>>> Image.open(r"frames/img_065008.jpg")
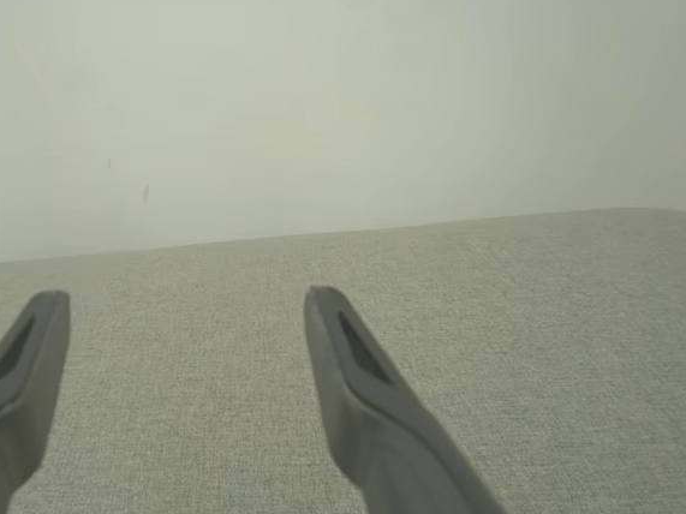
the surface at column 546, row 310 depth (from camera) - 35.2 cm
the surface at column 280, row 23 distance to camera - 54.7 cm
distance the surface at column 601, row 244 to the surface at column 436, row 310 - 15.2 cm
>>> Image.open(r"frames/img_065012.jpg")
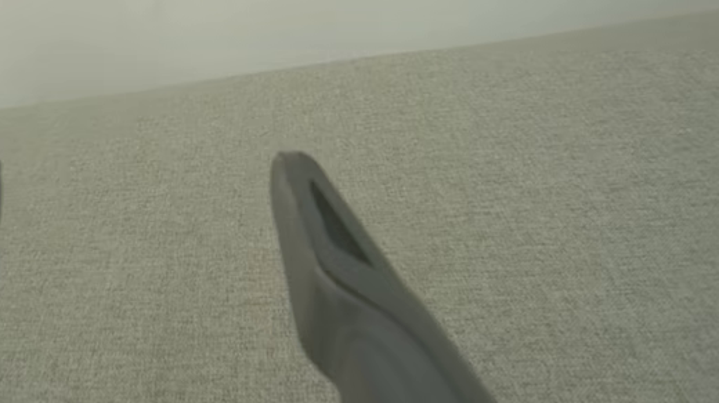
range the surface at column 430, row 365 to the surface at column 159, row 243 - 19.1 cm
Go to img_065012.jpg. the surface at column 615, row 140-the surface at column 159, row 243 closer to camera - the surface at column 159, row 243
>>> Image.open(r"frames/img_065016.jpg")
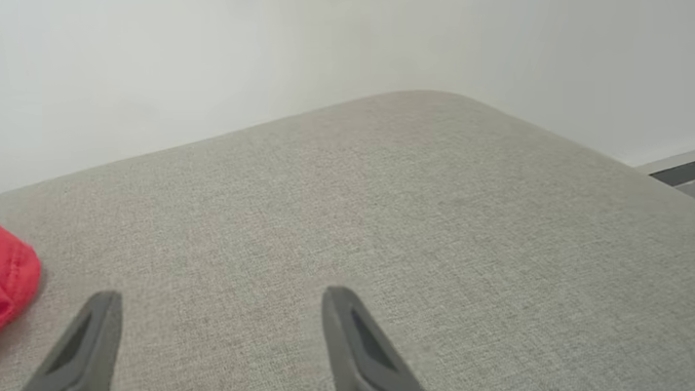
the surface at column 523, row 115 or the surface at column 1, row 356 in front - the surface at column 1, row 356
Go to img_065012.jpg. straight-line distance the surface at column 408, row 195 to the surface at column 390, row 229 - 2.2 cm
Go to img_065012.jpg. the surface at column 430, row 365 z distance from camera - 7.7 cm
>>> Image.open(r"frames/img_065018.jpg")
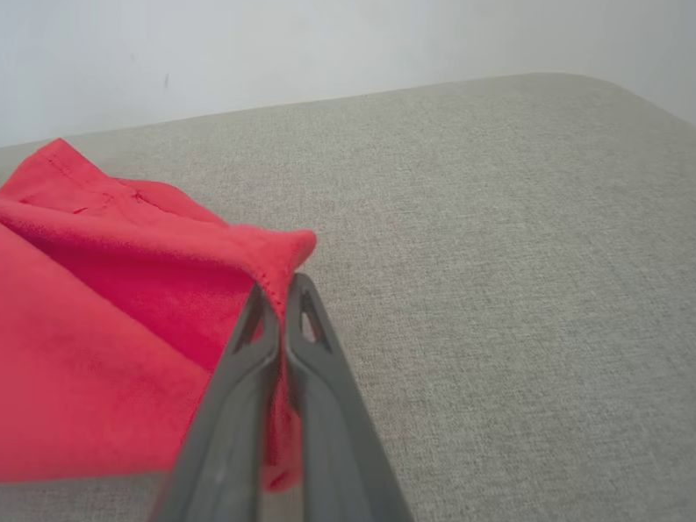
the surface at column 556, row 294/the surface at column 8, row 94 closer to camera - the surface at column 556, row 294
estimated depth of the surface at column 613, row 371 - 16.5 cm
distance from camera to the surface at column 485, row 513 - 13.1 cm
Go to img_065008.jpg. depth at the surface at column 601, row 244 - 43.8 cm
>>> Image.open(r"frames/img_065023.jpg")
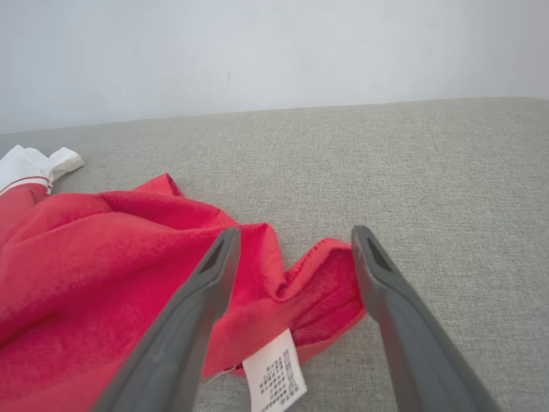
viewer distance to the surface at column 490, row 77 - 39.9 cm
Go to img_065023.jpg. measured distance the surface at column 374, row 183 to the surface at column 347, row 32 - 31.1 cm
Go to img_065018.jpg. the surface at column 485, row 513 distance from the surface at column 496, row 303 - 8.6 cm
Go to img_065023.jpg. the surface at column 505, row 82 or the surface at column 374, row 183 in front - the surface at column 374, row 183
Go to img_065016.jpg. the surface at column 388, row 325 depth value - 22.2 cm
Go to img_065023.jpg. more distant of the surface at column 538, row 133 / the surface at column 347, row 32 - the surface at column 347, row 32
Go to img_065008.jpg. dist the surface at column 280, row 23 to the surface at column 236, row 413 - 40.1 cm
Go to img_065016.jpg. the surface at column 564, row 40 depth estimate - 73.7 cm
